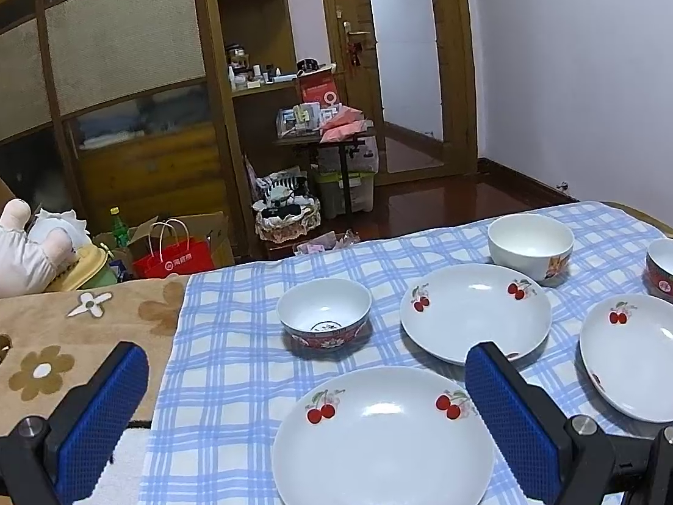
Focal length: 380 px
Camera-relative depth: does the wardrobe at x=118, y=41 move closer or farther to get to the small red-patterned bowl at x=325, y=316?
Closer

For moving the wardrobe at x=118, y=41 to the small red-patterned bowl at x=325, y=316, state the direction in the image: up or down.
Down

Quick check: is the small red-patterned bowl at x=325, y=316 less than 20 centimetres wide?
Yes

In the picture, would the small red-patterned bowl at x=325, y=316 be moved right or left to get to the wardrobe at x=118, y=41?
Left

To reach the blue checked cloth at x=221, y=389 in this image, which way should the wardrobe at x=118, y=41 go vertically?
Down

When the blue checked cloth at x=221, y=389 is moved to the small red-patterned bowl at x=325, y=316, does it go right or left in the photo?
Right

